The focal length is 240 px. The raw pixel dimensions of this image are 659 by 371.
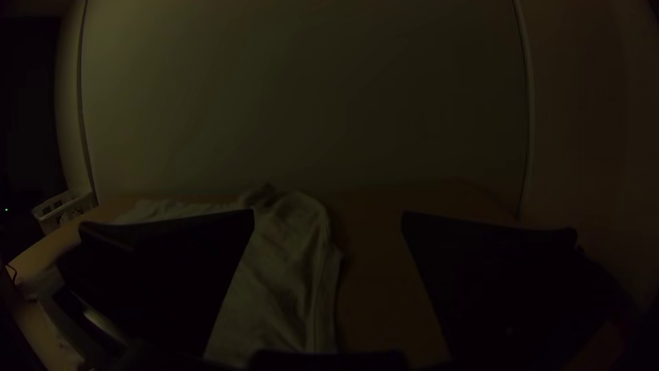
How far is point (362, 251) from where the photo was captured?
320mm

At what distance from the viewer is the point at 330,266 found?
0.961 ft

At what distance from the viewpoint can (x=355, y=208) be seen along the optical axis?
0.460 metres

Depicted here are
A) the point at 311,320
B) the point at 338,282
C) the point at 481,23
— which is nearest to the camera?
the point at 311,320

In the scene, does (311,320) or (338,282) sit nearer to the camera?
(311,320)

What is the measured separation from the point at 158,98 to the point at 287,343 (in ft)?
2.464

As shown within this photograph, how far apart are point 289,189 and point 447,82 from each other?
1.618 ft

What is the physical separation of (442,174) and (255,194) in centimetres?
49.4

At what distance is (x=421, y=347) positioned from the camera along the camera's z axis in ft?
0.518

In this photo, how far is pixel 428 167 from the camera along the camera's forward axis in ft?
1.873

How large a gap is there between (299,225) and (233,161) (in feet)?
1.030

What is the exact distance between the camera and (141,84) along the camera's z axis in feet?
1.934

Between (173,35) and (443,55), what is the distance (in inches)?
30.55

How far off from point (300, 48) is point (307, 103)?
139 mm

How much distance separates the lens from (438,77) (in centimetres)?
51.4

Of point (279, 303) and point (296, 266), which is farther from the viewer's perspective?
point (296, 266)

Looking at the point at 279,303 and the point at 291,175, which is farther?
the point at 291,175

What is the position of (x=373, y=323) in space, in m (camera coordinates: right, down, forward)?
(0.047, 0.174, 0.197)

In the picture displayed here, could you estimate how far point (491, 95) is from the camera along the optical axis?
0.507m

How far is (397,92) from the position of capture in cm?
53.4

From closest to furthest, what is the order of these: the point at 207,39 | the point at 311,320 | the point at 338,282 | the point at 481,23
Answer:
the point at 311,320 → the point at 338,282 → the point at 481,23 → the point at 207,39

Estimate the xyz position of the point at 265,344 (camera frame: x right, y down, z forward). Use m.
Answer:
(-0.065, 0.193, 0.179)

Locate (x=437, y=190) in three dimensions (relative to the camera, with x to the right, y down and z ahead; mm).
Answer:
(246, 76, 488)
